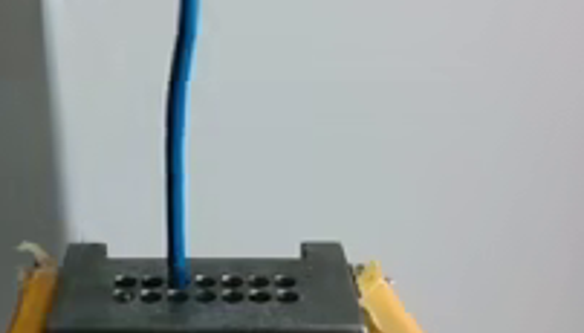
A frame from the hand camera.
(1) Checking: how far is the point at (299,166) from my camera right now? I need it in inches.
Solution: roughly 44.4 inches
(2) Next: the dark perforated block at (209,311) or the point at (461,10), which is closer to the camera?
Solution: the dark perforated block at (209,311)
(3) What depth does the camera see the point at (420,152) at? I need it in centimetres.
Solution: roughly 117.7 centimetres
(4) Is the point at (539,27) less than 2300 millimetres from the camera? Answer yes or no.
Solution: yes
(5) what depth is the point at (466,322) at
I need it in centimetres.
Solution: roughly 135.9 centimetres
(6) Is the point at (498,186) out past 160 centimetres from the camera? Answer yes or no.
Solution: no
